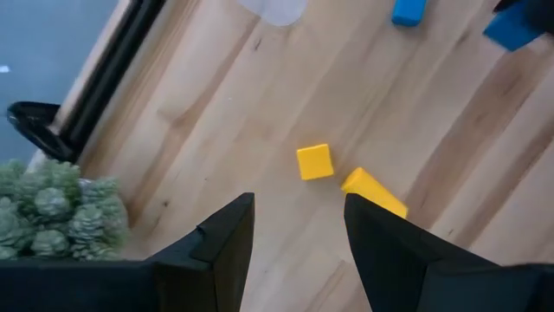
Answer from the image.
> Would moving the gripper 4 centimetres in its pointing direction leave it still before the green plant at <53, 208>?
Yes
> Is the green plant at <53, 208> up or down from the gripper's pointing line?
down
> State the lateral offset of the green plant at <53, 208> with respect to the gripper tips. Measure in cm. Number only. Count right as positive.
-18.1
